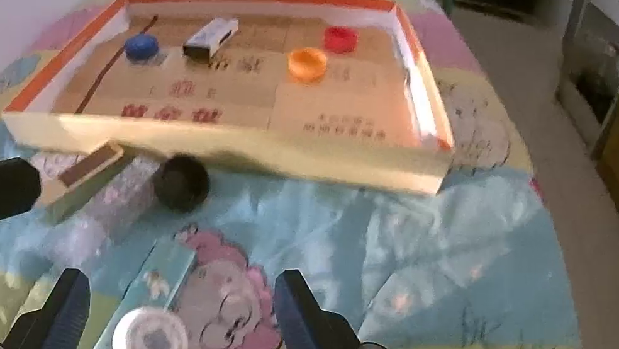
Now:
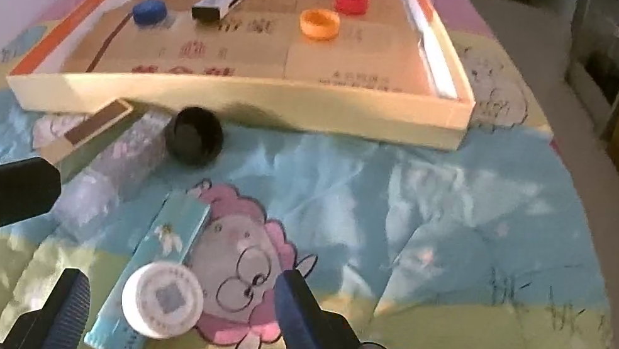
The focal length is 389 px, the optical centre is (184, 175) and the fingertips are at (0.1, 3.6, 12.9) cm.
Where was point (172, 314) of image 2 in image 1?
out of view
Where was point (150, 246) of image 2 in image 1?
[138, 291]
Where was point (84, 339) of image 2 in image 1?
out of view
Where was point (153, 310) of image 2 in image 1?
out of view
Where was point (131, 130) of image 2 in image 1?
[122, 175]
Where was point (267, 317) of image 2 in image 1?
out of view
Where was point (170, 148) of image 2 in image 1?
[159, 193]
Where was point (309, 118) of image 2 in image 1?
[293, 164]
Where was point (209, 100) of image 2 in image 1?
[196, 146]
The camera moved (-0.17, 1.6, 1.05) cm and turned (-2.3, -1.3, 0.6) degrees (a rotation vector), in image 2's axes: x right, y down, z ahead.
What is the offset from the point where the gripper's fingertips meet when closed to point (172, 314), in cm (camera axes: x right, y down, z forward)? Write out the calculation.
Same point in image 1: out of view, so can't triangulate
Estimated depth ≈ 13.8 cm
Right of the camera ≈ -0.4 cm
Down from the camera ≈ 5.1 cm
From the fingertips = (right, down, depth) - fingertips = (-0.4, 5.1, 13.8) - (0.1, 3.6, 12.9) = (-0.5, 1.5, 0.9) cm
Is that point where the fingertips would close? maybe
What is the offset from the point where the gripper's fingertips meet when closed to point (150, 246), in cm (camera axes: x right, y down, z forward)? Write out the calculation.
Same point in image 1: (138, 291)
Lens distortion: too large to triangulate
Estimated depth ≈ 16.5 cm
Right of the camera = (x - centre x) × depth / focal length = (150 - 184) × 16.5 / 389 = -1.4 cm
Down from the camera = (y - centre y) × depth / focal length = (246 - 175) × 16.5 / 389 = 3.0 cm
From the fingertips = (right, down, depth) - fingertips = (-1.4, 3.0, 16.5) - (0.1, 3.6, 12.9) = (-1.5, -0.6, 3.6) cm
Is that point where the fingertips would close? no
